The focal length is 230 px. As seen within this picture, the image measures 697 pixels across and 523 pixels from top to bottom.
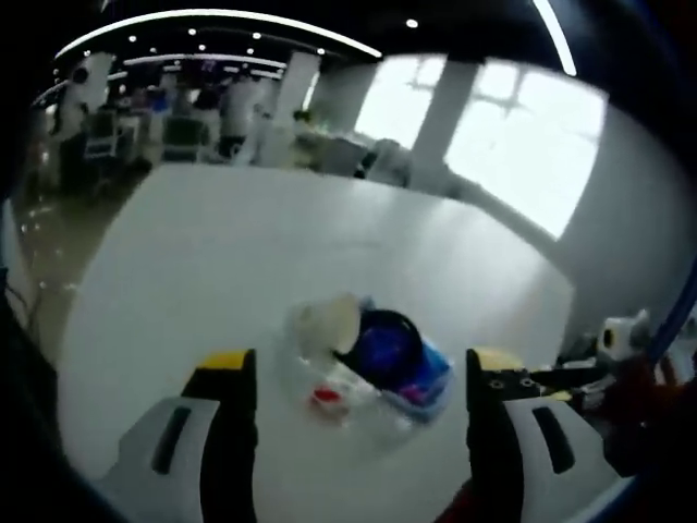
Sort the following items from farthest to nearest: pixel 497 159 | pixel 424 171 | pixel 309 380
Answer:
1. pixel 497 159
2. pixel 424 171
3. pixel 309 380

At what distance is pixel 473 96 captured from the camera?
2062mm

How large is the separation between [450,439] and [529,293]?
28.70 inches

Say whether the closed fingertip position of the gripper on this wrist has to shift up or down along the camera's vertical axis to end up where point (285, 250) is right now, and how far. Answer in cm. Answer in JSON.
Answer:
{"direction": "up", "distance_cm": 6.4}

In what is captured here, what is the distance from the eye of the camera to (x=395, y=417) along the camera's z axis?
9.55 inches

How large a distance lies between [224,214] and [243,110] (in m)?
1.953

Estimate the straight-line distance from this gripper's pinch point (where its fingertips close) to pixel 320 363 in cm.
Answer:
17.4

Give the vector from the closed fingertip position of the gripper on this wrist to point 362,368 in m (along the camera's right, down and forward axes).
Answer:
(0.009, 0.097, 0.155)

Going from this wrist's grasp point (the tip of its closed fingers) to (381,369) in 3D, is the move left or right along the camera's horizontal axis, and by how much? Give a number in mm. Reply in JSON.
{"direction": "right", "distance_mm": 35}

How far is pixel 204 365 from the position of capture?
0.079 meters

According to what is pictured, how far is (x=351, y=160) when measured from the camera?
143.7 cm

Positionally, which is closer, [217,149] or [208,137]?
[208,137]

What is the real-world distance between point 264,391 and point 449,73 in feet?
11.624

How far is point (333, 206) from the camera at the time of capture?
0.758 metres

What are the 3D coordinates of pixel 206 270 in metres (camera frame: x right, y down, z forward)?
(-0.264, 0.025, 0.343)

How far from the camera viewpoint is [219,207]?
524 millimetres

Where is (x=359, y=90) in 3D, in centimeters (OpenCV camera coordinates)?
(4.8, -326.6, 374.4)

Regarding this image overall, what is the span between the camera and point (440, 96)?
2.426m

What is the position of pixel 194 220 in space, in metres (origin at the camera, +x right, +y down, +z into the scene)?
(-0.383, -0.084, 0.442)

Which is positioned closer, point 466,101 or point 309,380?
point 309,380

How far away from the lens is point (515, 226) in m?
2.006

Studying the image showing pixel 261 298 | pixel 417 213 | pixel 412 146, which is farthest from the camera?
pixel 412 146

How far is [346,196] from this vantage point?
2.890 feet

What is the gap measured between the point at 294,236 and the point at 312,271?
0.126 m

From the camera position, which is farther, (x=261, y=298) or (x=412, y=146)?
(x=412, y=146)

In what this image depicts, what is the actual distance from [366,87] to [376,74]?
0.344 meters

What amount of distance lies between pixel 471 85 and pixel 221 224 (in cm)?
309.6
